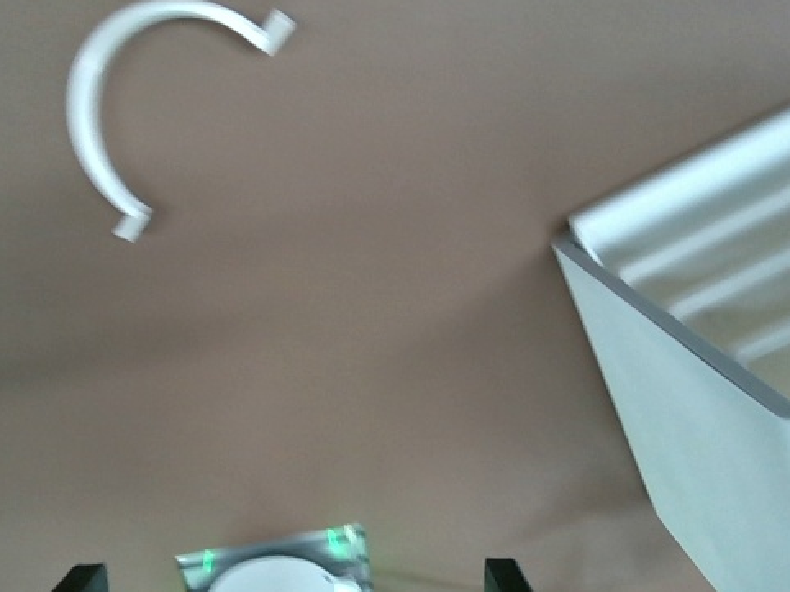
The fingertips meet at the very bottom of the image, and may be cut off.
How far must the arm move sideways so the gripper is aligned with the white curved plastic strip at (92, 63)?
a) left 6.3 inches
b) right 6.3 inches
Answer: a)
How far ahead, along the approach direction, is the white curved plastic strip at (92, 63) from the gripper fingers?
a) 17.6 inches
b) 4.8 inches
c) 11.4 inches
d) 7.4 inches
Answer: c)
